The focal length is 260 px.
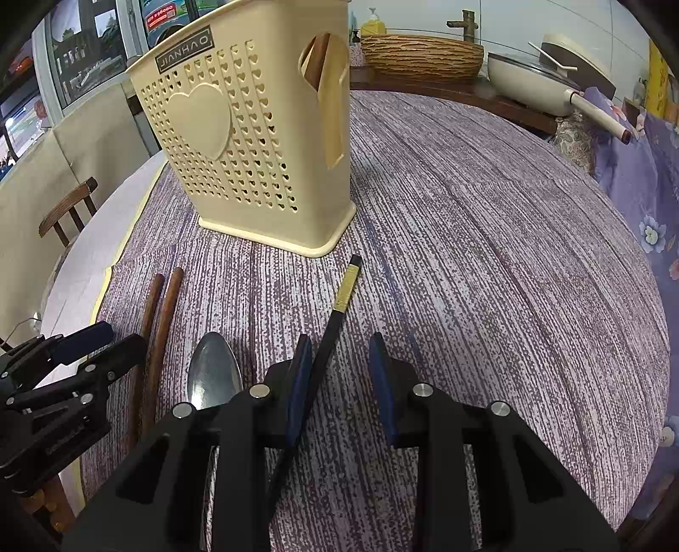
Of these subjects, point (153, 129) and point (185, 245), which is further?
point (185, 245)

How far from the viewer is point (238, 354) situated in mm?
133

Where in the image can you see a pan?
(531, 81)

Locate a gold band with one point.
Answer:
(341, 306)

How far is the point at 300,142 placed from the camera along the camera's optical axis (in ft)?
0.361

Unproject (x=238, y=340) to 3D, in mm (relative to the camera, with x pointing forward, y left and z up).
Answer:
(138, 57, -37)

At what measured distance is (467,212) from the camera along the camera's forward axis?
18.8 cm

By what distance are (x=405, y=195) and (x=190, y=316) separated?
0.613 feet

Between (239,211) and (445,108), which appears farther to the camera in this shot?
(445,108)

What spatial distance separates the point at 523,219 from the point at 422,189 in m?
0.094

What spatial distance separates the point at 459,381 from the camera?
112 millimetres

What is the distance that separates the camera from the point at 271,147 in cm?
11.4

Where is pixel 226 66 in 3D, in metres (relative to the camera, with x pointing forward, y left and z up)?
(0.081, 0.051, 0.093)

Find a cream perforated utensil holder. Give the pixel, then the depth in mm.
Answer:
(255, 140), 114 mm

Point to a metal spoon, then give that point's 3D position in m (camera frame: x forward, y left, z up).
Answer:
(214, 374), at (0.106, 0.058, -0.047)

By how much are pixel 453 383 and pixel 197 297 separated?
0.164 meters

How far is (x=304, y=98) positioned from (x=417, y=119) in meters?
0.306

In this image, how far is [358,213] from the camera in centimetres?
19.5

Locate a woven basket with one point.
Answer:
[420,55]

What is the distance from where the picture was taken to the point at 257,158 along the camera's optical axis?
124 mm

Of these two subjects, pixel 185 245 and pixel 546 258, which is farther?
pixel 185 245

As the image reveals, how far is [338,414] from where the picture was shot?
110mm
